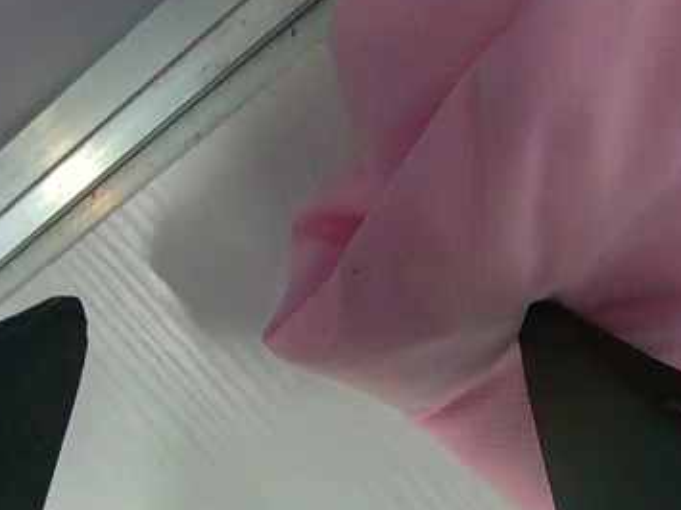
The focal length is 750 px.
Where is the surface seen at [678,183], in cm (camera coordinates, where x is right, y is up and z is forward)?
(5.2, 1.1, 11.6)

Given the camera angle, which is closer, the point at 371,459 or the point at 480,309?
the point at 480,309

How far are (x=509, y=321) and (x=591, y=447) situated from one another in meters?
0.03

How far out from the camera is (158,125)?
167 mm

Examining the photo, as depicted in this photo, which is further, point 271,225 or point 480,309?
point 271,225

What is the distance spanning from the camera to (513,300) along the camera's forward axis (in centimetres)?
12.9

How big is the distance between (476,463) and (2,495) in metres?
0.09

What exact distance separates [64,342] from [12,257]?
0.172 ft

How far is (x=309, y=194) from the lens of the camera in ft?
0.54

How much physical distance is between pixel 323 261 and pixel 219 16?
6.4cm

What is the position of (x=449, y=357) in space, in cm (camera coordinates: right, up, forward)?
(2.0, -1.8, 13.6)

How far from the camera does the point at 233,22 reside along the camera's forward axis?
0.16 m

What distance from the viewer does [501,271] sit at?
12.3 centimetres

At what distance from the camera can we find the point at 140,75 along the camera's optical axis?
168 mm

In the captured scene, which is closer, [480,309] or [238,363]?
[480,309]

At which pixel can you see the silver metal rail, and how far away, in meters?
(206,77), 0.163 meters

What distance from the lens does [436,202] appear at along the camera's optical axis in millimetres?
119

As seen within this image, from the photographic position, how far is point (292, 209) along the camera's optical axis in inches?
6.48
